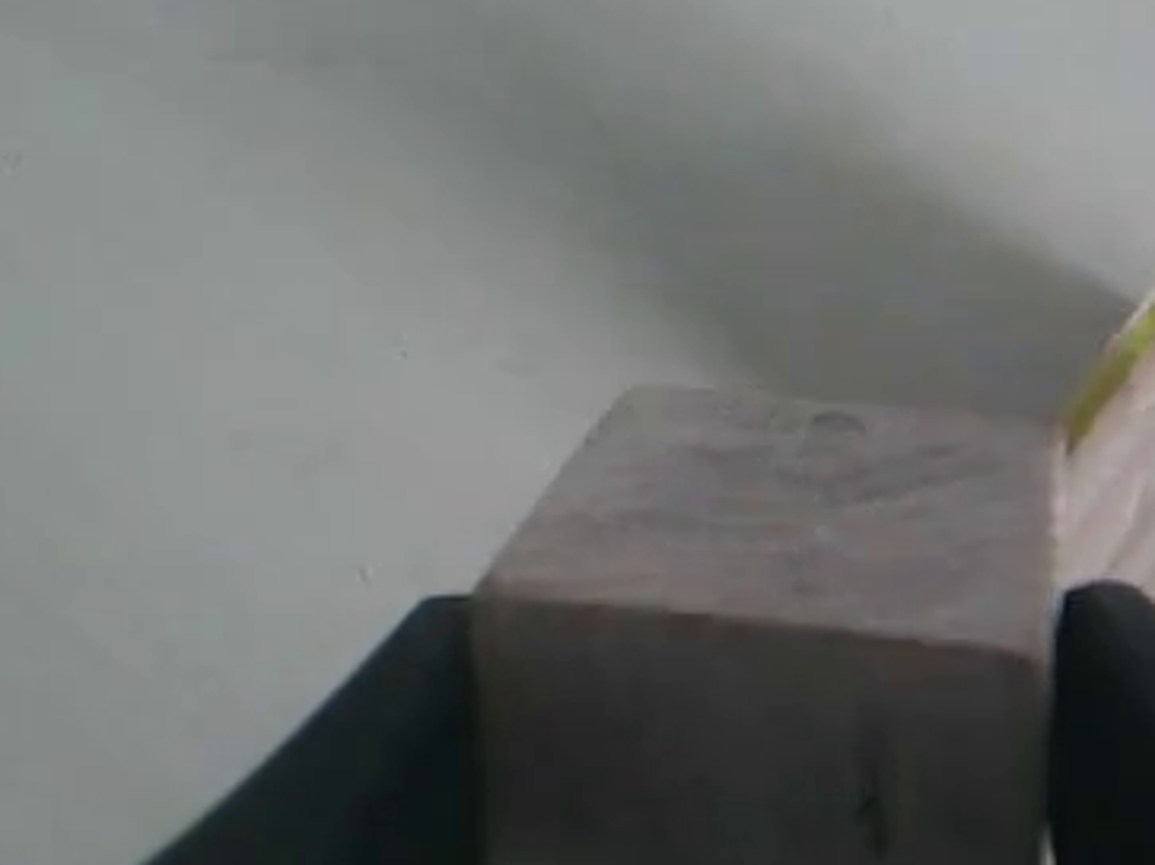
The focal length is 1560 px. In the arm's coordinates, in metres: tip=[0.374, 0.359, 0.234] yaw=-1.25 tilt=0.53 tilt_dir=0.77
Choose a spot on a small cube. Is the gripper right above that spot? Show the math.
Small cube: at (765, 748)
Going straight down, the gripper lands at: (779, 713)
Gap right in the image ≈ 0.003 m
Gap up in the image ≈ 0.001 m
Image right, in the arm's axes = (cos(yaw), sin(yaw)) = (cos(-1.25), sin(-1.25)) = (0.315, -0.949)
Image up, in the arm's axes = (-sin(yaw), cos(yaw)) = (0.949, 0.315)
Move = gap right * image right + gap up * image up = 0.003 * (0.315, -0.949) + 0.001 * (0.949, 0.315) = (0.002, -0.003) m
New position = tip + move = (0.374, 0.359) + (0.002, -0.003) = (0.376, 0.356) m
Distance to move = sqrt(0.002^2 + (-0.003)^2) = 0.004 m
Lined up (within 0.02 m)? 0.004 < 0.02, so yes
